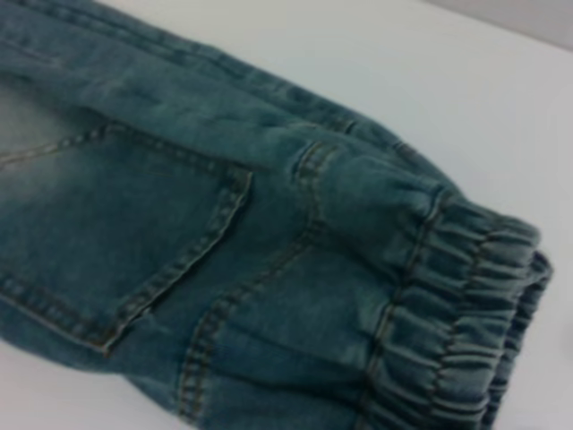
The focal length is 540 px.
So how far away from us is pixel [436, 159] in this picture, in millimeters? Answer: Roughly 291 mm.
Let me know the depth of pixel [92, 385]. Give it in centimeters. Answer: Roughly 25.6 cm.
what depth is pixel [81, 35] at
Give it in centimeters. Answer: Roughly 35.7 cm.
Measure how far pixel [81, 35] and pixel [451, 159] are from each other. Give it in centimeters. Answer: Roughly 24.9 cm.
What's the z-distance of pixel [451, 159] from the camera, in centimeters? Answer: Roughly 29.1 cm.
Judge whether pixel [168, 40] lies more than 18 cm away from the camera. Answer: Yep.
